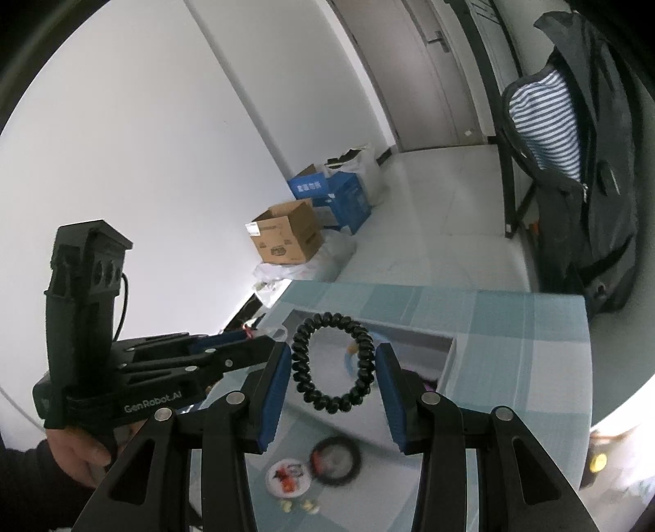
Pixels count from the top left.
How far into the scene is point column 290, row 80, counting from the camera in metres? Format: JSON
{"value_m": 1.177}
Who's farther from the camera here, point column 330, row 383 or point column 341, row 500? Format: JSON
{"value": "point column 330, row 383"}
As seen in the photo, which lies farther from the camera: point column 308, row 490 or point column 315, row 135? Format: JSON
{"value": "point column 315, row 135"}
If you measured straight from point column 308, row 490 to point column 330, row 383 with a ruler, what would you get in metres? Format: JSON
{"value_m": 0.120}
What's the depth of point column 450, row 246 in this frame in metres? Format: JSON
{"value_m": 0.962}
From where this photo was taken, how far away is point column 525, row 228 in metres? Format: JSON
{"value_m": 0.796}
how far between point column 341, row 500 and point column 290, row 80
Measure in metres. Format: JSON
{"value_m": 1.795}
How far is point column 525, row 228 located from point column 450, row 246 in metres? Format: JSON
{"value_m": 0.349}
